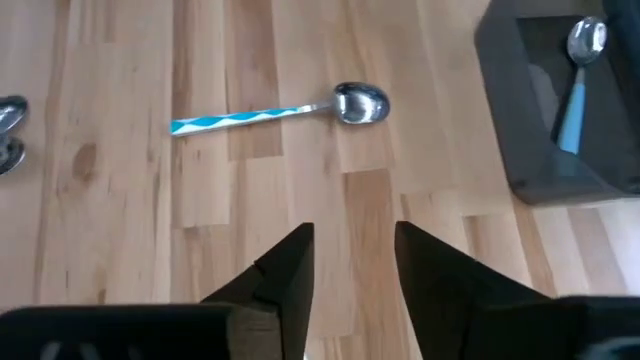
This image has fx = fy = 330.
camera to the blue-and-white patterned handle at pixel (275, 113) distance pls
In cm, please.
approximately 26.1 centimeters

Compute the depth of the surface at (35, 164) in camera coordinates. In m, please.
approximately 0.248 meters

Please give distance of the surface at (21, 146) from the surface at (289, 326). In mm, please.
approximately 296 millimeters

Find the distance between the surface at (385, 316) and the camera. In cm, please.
approximately 23.6 centimeters

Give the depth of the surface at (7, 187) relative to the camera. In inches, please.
approximately 9.5 inches

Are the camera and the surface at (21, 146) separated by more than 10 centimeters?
yes

